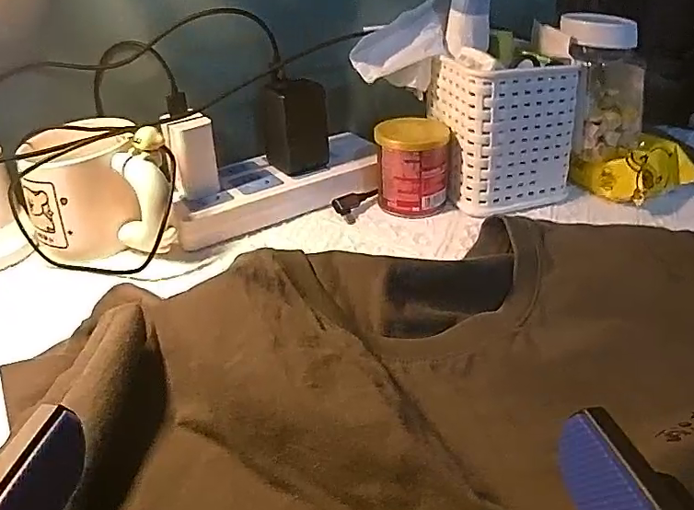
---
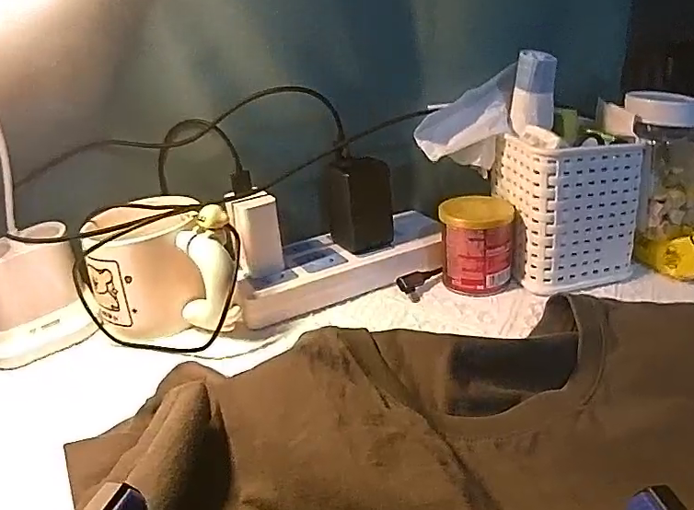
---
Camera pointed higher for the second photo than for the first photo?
Yes
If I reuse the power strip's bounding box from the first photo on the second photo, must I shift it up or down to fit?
Down
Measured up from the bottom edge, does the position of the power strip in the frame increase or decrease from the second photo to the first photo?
Increase
